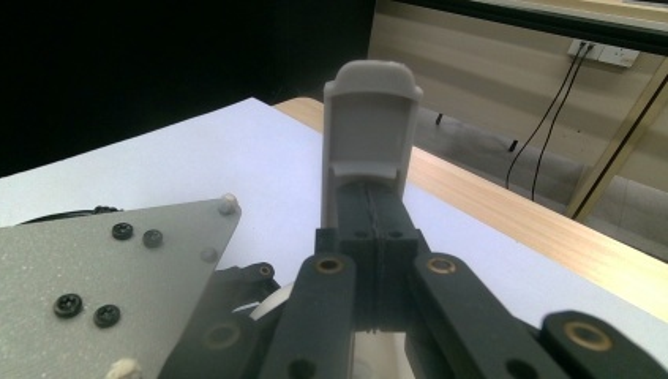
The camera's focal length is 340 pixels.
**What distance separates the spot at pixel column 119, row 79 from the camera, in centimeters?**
approx. 63.3cm

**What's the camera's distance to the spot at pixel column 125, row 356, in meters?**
approx. 0.064m

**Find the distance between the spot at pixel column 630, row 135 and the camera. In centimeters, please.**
approx. 110.3cm

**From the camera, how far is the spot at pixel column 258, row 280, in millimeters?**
approx. 159mm

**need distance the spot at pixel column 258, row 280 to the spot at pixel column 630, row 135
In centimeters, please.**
approx. 138.8cm

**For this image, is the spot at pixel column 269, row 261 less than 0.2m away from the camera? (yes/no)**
no

